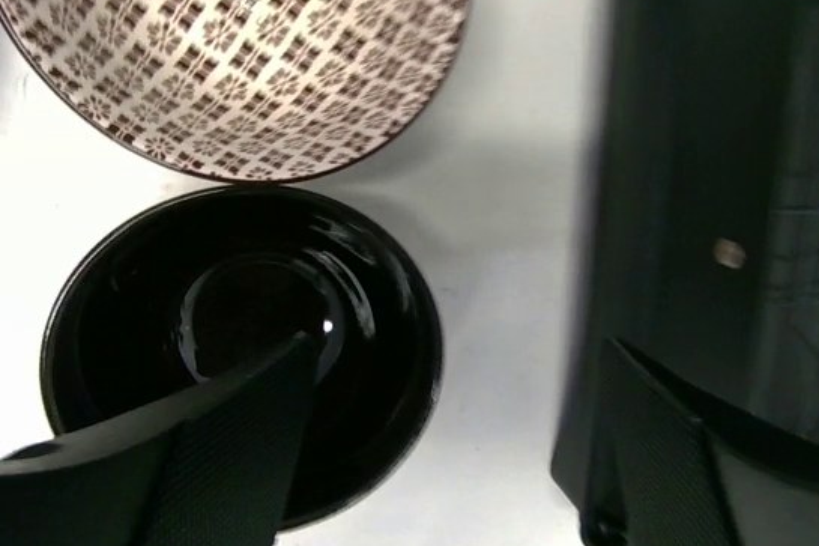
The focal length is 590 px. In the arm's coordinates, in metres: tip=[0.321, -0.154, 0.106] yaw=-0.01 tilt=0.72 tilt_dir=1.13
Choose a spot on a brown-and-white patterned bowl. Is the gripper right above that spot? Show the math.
Brown-and-white patterned bowl: at (238, 45)
Going straight down, the gripper lands at: (413, 300)
Offset right in the picture ≈ -0.049 m
Offset up in the picture ≈ 0.081 m
Picture right, in the arm's axes = (cos(yaw), sin(yaw)) = (cos(-0.01), sin(-0.01)) = (1.000, -0.010)
Picture up, in the arm's axes = (-sin(yaw), cos(yaw)) = (0.010, 1.000)
Move = offset right × picture right + offset up × picture up = -0.049 × (1.000, -0.010) + 0.081 × (0.010, 1.000) = (-0.048, 0.081) m
New position = tip + move = (0.321, -0.154) + (-0.048, 0.081) = (0.273, -0.073) m
Length of the move = √((-0.048)² + 0.081²) = 0.094 m
Lined up (within 0.02 m)? 0.094 ≥ 0.02, so no
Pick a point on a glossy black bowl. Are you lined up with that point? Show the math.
Glossy black bowl: at (218, 273)
Going straight down, the gripper lands at: (413, 300)
Offset right in the picture ≈ -0.061 m
Offset up in the picture ≈ 0.004 m
Picture right, in the arm's axes = (cos(yaw), sin(yaw)) = (cos(-0.01), sin(-0.01)) = (1.000, -0.010)
Picture up, in the arm's axes = (-sin(yaw), cos(yaw)) = (0.010, 1.000)
Move = offset right × picture right + offset up × picture up = -0.061 × (1.000, -0.010) + 0.004 × (0.010, 1.000) = (-0.061, 0.005) m
New position = tip + move = (0.321, -0.154) + (-0.061, 0.005) = (0.260, -0.149) m
Length of the move = √((-0.061)² + 0.005²) = 0.061 m
Lined up (within 0.02 m)? 0.061 ≥ 0.02, so no
